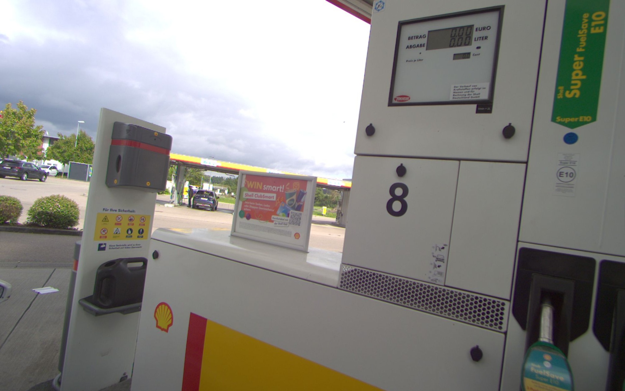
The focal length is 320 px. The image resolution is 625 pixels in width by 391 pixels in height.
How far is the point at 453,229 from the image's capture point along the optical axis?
2720cm

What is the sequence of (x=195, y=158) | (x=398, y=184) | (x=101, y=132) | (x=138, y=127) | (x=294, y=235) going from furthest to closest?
(x=398, y=184) > (x=195, y=158) > (x=294, y=235) > (x=138, y=127) > (x=101, y=132)

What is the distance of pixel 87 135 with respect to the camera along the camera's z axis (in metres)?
48.7

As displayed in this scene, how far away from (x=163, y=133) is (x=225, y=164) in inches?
885

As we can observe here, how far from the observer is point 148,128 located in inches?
84.9

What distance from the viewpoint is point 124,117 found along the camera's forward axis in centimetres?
204

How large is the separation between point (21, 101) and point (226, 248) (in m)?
38.9

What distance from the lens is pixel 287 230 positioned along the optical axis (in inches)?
728

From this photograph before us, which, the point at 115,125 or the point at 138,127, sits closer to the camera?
the point at 115,125

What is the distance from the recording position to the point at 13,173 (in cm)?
2764

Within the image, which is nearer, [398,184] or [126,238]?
[126,238]

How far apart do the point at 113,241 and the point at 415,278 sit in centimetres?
788

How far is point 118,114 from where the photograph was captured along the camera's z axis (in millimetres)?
1994

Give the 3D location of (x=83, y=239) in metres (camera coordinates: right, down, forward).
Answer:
(-5.45, 0.81, 7.58)

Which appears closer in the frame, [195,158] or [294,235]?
[294,235]

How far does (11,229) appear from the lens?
7.39 metres

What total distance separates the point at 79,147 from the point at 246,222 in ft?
131

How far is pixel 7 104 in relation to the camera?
3182cm

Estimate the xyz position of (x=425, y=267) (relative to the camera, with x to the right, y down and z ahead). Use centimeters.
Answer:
(362, 198, 1045)

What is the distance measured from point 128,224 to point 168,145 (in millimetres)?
12263

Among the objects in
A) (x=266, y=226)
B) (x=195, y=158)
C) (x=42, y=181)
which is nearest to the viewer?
(x=266, y=226)

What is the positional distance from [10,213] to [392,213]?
23150 mm

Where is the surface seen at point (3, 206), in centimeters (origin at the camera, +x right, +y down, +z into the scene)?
(-728, 5, 754)
